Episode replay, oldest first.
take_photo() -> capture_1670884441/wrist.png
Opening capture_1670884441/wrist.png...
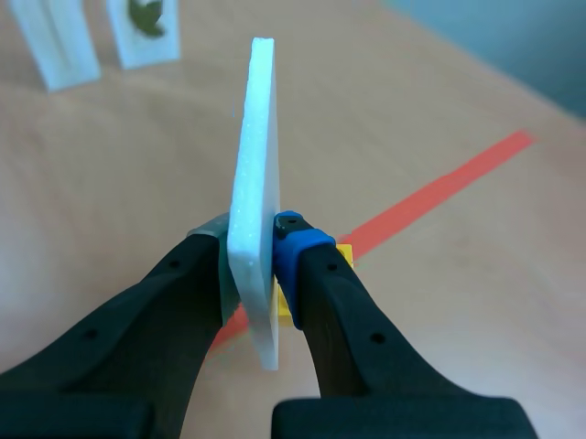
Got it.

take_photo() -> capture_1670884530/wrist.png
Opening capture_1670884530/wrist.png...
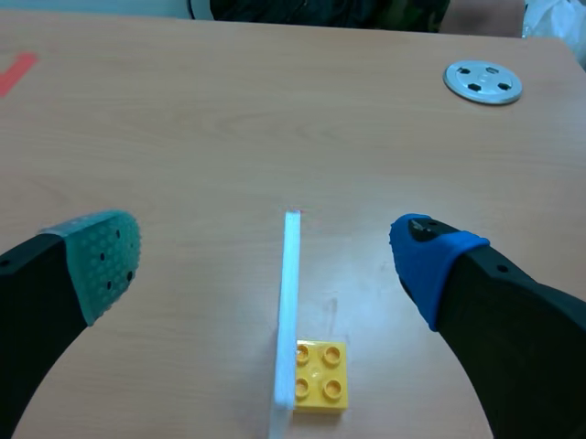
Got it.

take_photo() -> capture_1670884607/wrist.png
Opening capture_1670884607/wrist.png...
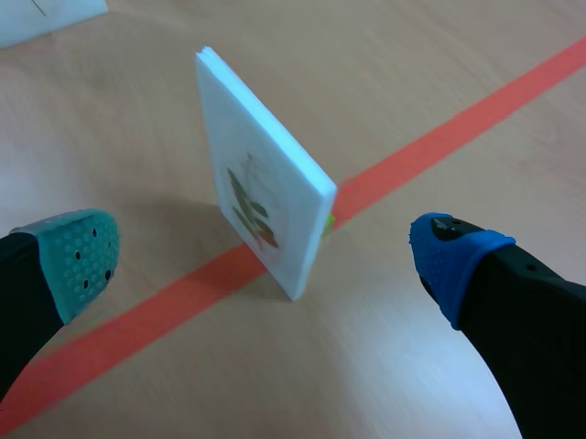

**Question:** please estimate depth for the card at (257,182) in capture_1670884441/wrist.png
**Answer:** 9.0 centimetres from the camera.

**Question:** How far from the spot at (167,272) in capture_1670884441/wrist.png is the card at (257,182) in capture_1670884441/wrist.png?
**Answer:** roughly 3.1 centimetres

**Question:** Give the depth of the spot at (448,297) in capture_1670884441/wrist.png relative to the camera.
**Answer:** Around 26.3 centimetres.

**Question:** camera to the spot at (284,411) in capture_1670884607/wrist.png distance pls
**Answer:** I'd estimate 15.7 centimetres.

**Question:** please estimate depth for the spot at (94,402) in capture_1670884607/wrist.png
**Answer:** Its depth is about 15.4 centimetres.

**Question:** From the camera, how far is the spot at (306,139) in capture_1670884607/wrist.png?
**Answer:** 22.5 centimetres, roughly.

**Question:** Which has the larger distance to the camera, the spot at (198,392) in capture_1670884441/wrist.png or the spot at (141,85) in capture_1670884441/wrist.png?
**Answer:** The spot at (141,85) in capture_1670884441/wrist.png is more distant.

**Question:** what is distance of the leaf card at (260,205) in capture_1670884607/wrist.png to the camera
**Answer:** I'd estimate 13.5 centimetres.

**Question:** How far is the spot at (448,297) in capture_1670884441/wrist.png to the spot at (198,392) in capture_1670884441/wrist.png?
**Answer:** Around 18.3 centimetres.

